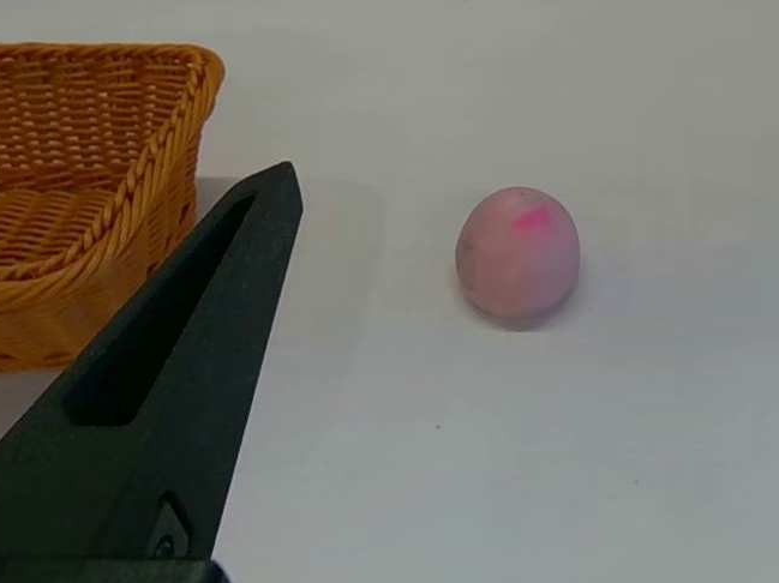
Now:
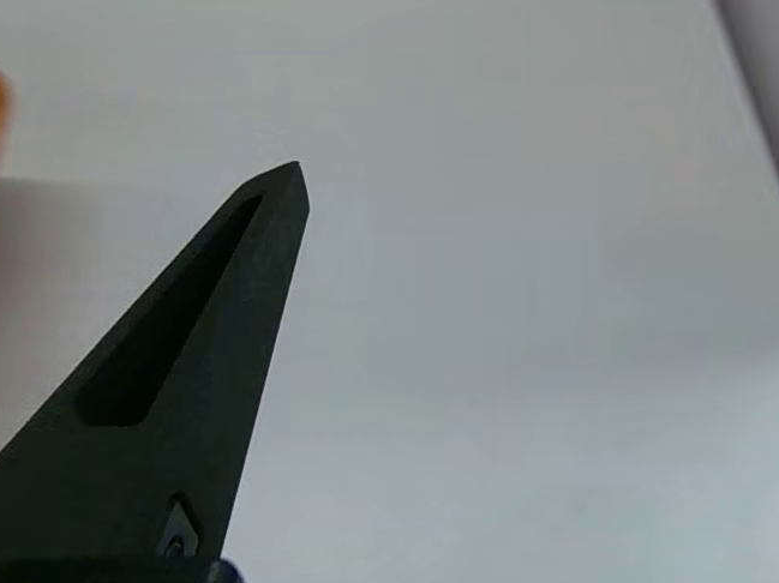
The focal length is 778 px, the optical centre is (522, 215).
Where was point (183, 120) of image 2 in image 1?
[374, 129]
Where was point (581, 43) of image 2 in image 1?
[761, 55]
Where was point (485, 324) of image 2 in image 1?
[683, 284]
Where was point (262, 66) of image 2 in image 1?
[446, 88]
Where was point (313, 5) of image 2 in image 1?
[493, 43]
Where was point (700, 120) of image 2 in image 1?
out of view
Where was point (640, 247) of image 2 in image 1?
out of view
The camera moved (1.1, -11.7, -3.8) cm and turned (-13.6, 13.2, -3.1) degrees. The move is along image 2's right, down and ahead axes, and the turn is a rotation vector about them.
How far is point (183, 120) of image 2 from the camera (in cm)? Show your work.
Same point in image 1: (374, 129)
Lens distortion: small
With the camera's turn undone = (374, 129) rotated by (13.6, -13.2, 3.1) degrees = (171, -97)
Parallax in y = -97 − 120 = -217 px
Pixels from centre = -97 − 215 = -312 px
Depth = (focal length × move down − pixels from centre × move ahead) / parallax = (778 × (-11.7) − (-312) × (-3.8)) / (-217) = (-9102.6 − 1185.6) / (-217) = -10288.2 / (-217) = 47.4 cm
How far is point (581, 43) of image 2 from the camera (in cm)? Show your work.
Same point in image 1: (761, 55)
Lens distortion: small
With the camera's turn undone = (761, 55) rotated by (13.6, -13.2, 3.1) degrees = (598, -130)
Parallax in y = -130 − 43 = -173 px
Pixels from centre = -130 − 215 = -345 px
Depth = (focal length × move down − pixels from centre × move ahead) / parallax = (778 × (-11.7) − (-345) × (-3.8)) / (-173) = (-9102.6 − 1311) / (-173) = -10413.6 / (-173) = 60.2 cm
